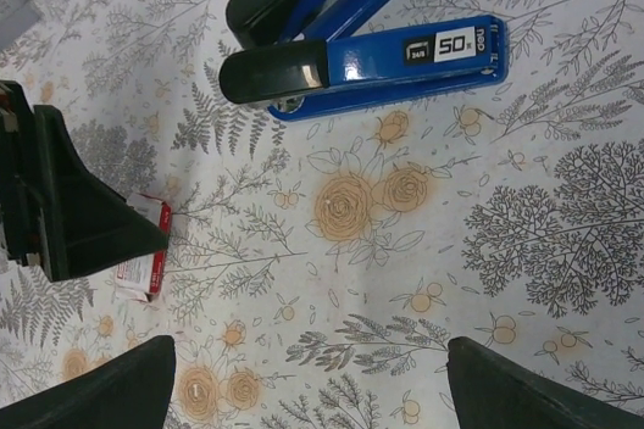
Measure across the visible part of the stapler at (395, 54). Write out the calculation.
Actual span ≈ 14.5 cm
Endpoints: (233, 54), (508, 54)
Span in pixels = 508 - 233 = 275 px
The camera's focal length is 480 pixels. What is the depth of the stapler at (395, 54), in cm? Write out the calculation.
Distance = focal length · actual span / span in pixels = 480 · 14.5 / 275 = 25.3 cm
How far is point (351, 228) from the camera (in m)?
0.296
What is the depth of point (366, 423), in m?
0.284
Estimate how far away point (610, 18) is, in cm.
23.2
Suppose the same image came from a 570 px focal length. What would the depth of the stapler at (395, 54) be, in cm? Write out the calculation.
Distance = focal length · actual span / span in pixels = 570 · 14.5 / 275 = 30.1 cm
